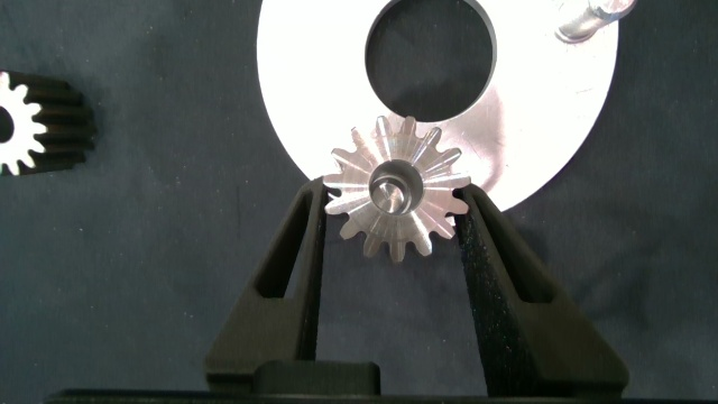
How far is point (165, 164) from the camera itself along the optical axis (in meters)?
0.164

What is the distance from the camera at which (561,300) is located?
0.253 feet

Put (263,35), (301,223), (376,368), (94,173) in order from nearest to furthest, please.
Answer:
(376,368) → (301,223) → (263,35) → (94,173)

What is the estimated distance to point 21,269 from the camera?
0.600 ft

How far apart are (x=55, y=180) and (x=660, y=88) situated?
0.875 ft

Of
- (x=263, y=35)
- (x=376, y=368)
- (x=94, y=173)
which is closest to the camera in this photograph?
(x=376, y=368)

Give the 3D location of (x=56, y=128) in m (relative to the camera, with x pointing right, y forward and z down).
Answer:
(-0.122, 0.146, -0.030)

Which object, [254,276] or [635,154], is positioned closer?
[254,276]

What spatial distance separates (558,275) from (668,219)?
0.164 feet

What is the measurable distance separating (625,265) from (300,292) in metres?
0.153

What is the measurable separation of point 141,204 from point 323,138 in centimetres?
9.4

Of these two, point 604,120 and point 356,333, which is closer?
point 604,120

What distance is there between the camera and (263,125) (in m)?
0.156

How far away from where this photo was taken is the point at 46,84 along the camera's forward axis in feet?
0.489

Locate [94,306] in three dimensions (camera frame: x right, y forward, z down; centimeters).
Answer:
(-13.4, 18.4, 5.4)

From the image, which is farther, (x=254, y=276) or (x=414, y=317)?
(x=414, y=317)

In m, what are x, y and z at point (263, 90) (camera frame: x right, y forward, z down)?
(-0.039, 0.147, -0.045)

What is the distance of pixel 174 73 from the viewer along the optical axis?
155 mm

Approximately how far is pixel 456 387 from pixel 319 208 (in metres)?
0.130

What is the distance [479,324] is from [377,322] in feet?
0.275

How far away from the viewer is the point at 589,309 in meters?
0.164

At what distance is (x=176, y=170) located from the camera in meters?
0.164

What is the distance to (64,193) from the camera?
0.172m
